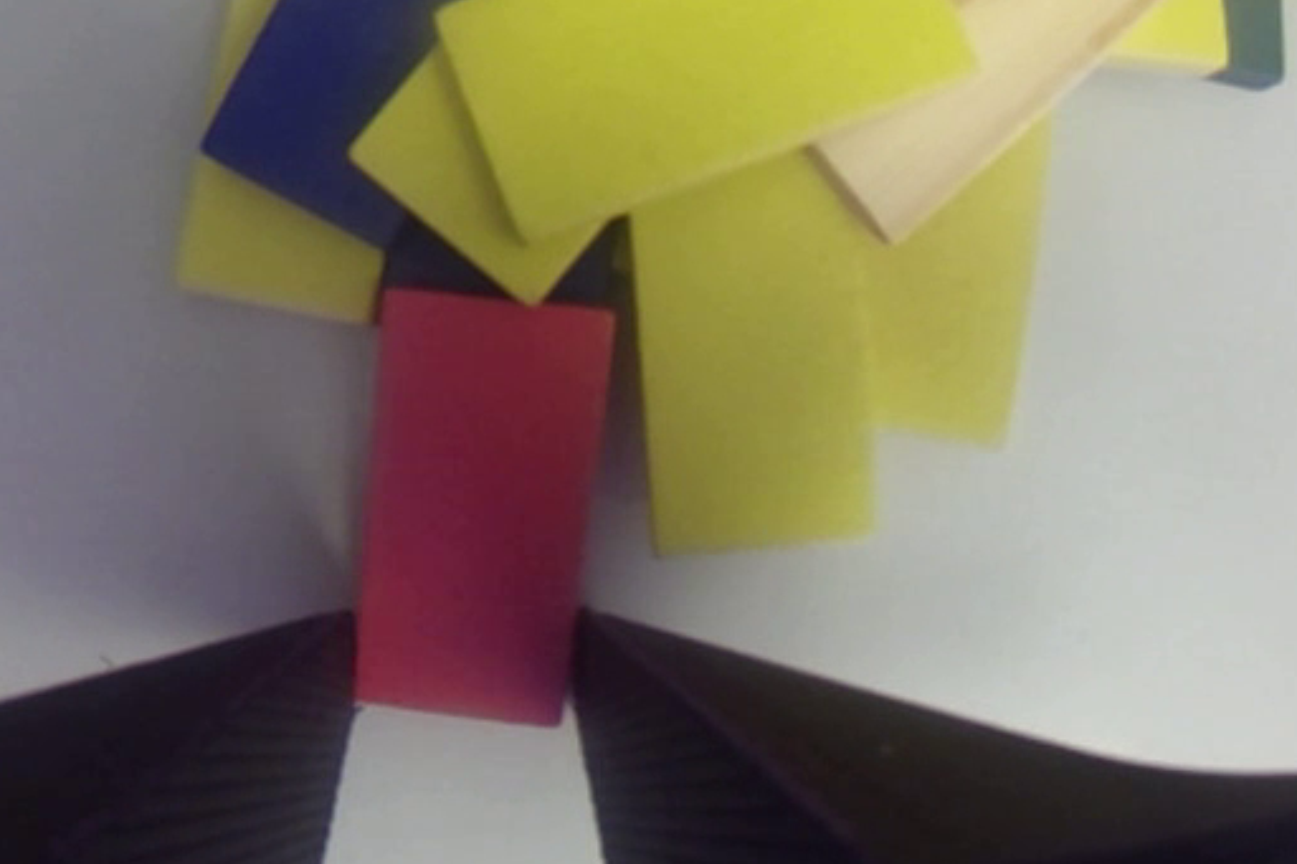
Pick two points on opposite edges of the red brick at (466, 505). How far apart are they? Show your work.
Physical size ≈ 2.4 cm
Edge pixels: (362, 495), (589, 517)
Size in the image = √((589 − 362)² + (517 − 495)²) = 228 px
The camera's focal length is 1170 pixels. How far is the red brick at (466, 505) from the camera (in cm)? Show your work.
Depth = focal length × physical size / size in the image = 1170 × 2.4 / 228 = 12.3 cm
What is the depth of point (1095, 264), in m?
0.11
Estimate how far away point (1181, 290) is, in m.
0.11
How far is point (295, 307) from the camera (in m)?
0.11
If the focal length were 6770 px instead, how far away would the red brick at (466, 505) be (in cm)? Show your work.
Depth = focal length × physical size / size in the image = 6770 × 2.4 / 228 = 71.3 cm
